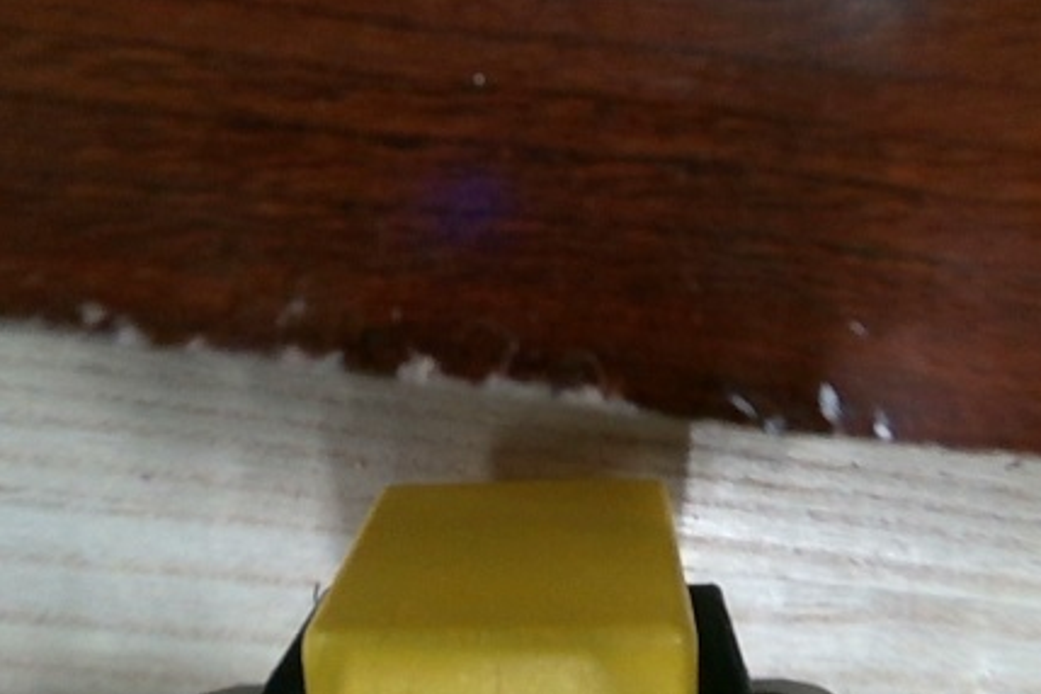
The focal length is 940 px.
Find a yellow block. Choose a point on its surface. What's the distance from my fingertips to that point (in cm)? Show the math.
Where the fingertips would meet: at (521, 629), depth ≈ 16.4 cm
Yellow block: at (498, 646), depth ≈ 11.9 cm
Ahead = object depth - fingertip depth = 11.9 - 16.4 = -4.5 cm
Right of the fingertips ≈ 0.0 cm
Down from the fingertips ≈ -1.4 cm
Total distance = √(ahead² + right² + down²) = √((-4.5)² + 0.0² + (-1.4)²) = 4.7 cm
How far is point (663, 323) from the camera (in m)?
0.081
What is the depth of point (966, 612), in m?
0.183
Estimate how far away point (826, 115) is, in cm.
7.9
